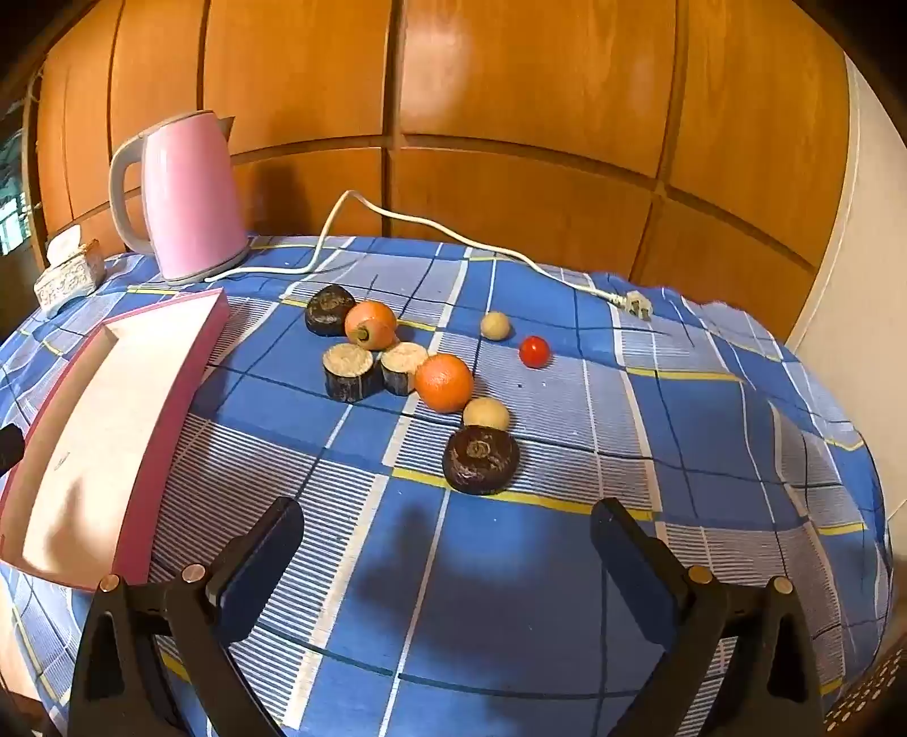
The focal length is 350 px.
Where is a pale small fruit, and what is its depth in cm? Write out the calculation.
Location: (486, 413)
Opposite edges: (463, 409), (509, 415)
Size in the image = sqrt((509 - 463)**2 + (415 - 409)**2) = 46 px
Actual size ~ 2.8 cm
Distance from the camera = focal length * actual size / size in the image = 350 * 2.8 / 46 = 21.3 cm
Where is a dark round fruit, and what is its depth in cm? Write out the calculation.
Location: (480, 461)
Opposite edges: (443, 455), (517, 466)
Size in the image = sqrt((517 - 443)**2 + (466 - 455)**2) = 75 px
Actual size ~ 4.0 cm
Distance from the camera = focal length * actual size / size in the image = 350 * 4.0 / 75 = 18.7 cm
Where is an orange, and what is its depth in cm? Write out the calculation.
Location: (442, 377)
Opposite edges: (421, 363), (468, 402)
Size in the image = sqrt((468 - 421)**2 + (402 - 363)**2) = 61 px
Actual size ~ 3.8 cm
Distance from the camera = focal length * actual size / size in the image = 350 * 3.8 / 61 = 21.8 cm
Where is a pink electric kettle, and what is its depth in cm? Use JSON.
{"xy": [190, 200], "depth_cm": 29.1}
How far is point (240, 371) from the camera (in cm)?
23.9
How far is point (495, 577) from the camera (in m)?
0.149
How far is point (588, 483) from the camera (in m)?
0.195
